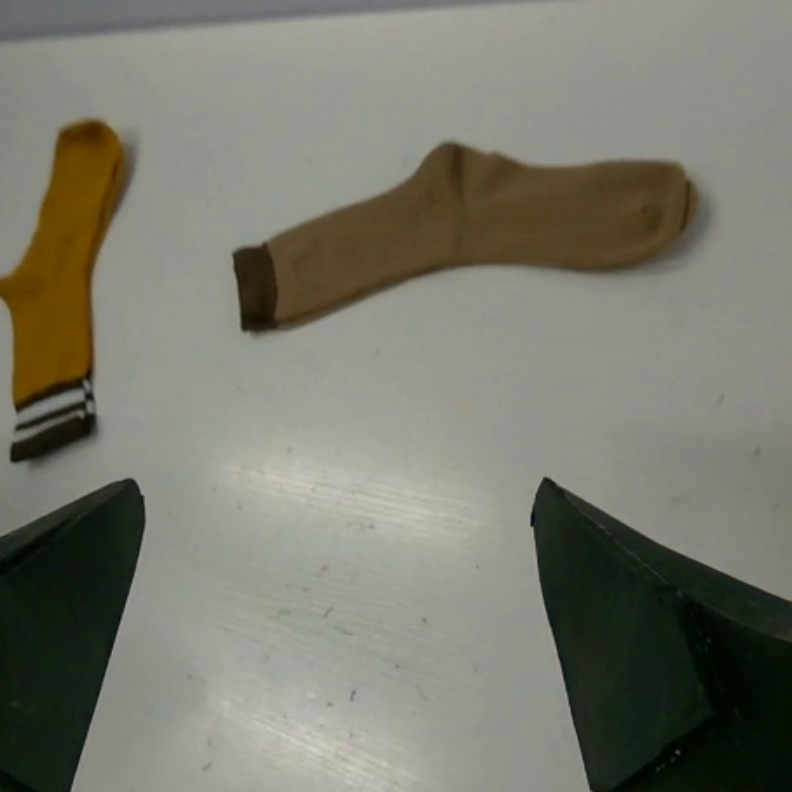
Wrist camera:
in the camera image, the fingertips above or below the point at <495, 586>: above
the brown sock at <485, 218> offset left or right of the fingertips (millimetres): right 89
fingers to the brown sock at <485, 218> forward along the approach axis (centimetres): 32
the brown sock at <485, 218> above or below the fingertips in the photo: above
